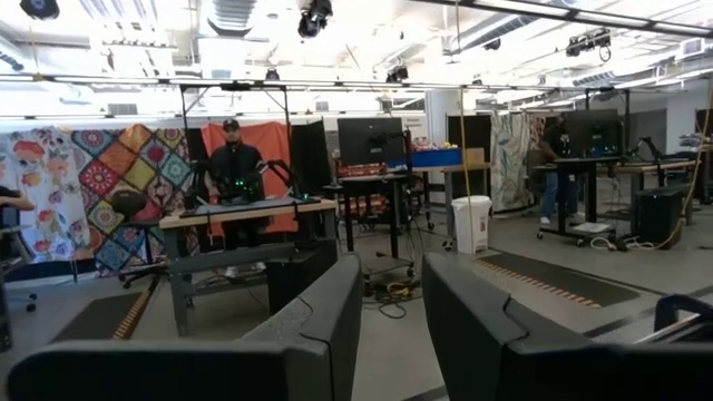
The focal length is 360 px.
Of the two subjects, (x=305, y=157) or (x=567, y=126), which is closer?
(x=305, y=157)

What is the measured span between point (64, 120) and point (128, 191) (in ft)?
3.995

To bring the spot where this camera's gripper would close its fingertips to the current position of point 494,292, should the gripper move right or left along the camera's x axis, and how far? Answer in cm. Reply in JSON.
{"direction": "right", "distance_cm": 1.9}

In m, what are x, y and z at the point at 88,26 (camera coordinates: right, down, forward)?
(-3.081, -2.019, 4.053)

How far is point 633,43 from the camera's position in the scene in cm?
527.1

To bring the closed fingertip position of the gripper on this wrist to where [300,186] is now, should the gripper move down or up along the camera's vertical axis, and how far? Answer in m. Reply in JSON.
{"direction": "up", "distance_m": 0.165}

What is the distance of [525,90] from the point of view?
18.823 feet

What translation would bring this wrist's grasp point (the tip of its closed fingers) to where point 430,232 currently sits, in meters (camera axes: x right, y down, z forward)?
(0.951, 0.367, 4.791)

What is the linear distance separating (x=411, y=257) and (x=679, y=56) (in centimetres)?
499.9

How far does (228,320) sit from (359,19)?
378.4 cm

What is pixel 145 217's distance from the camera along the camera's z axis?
4.471 metres

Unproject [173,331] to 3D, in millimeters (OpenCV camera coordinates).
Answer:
(-1373, 940, 2637)

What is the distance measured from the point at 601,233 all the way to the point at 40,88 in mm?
6813

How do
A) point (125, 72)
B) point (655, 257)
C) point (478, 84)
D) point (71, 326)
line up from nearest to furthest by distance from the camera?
point (71, 326) → point (655, 257) → point (125, 72) → point (478, 84)

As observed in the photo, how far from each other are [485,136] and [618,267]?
1923mm

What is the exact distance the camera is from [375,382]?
1.840m

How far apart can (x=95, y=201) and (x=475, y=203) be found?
443.5 centimetres

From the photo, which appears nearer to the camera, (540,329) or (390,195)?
(540,329)

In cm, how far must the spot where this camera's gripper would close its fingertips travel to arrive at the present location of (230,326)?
282.0

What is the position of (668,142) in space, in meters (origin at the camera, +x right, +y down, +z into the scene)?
(4.446, -0.888, 5.127)

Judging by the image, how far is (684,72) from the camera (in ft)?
16.972

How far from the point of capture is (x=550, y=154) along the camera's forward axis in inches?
174.21

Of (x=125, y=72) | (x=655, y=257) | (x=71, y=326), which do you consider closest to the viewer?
(x=71, y=326)

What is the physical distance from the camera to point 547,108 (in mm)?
5796

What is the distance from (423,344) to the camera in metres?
2.170

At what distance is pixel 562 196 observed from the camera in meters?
4.318
